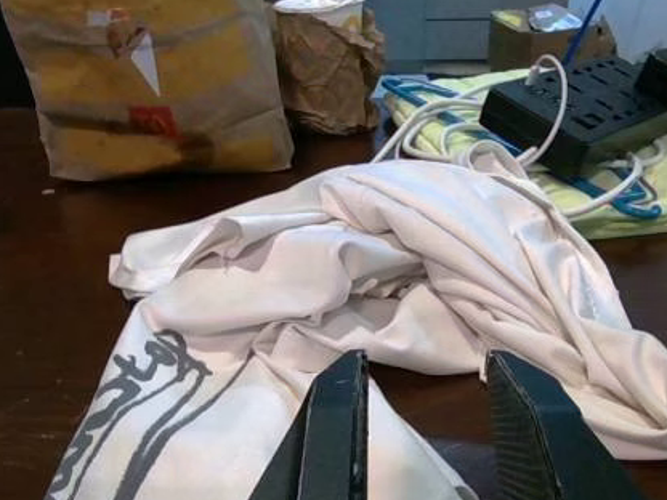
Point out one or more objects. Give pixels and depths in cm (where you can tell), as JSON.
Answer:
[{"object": "hanger", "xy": [635, 205]}, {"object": "black power strip", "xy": [602, 88], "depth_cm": 49.2}]

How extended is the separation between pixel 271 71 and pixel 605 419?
37.0 cm

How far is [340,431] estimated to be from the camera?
3.27 inches

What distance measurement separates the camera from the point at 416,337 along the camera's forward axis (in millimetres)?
300

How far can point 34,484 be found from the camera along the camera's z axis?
0.850 feet

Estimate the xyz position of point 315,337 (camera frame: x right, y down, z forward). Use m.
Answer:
(-0.008, 0.039, 0.289)

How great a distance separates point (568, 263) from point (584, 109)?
0.19m

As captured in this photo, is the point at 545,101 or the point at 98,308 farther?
the point at 545,101

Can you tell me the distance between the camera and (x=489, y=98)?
18.34 inches

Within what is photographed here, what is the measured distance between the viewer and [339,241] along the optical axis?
0.988ft

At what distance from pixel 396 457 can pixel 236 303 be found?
0.11 m

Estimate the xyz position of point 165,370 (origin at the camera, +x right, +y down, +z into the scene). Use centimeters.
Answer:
(-7.3, 5.4, 29.2)

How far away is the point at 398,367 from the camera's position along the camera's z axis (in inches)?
12.18

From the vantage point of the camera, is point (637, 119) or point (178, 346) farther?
point (637, 119)

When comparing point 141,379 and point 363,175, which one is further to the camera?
point 363,175

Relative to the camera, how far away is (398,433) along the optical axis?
0.25 meters

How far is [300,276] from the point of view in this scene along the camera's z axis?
0.986 ft

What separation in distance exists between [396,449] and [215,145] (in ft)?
1.10
